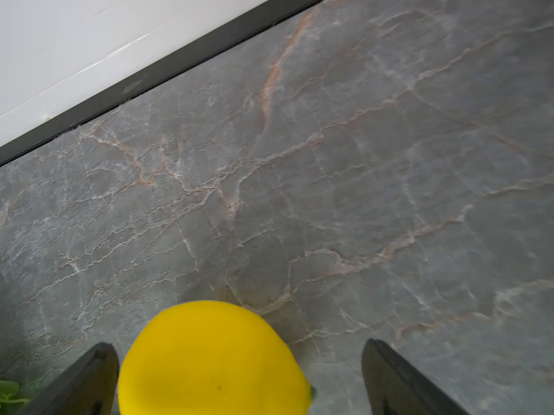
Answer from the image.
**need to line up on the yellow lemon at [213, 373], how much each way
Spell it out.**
left one centimetre and down one centimetre

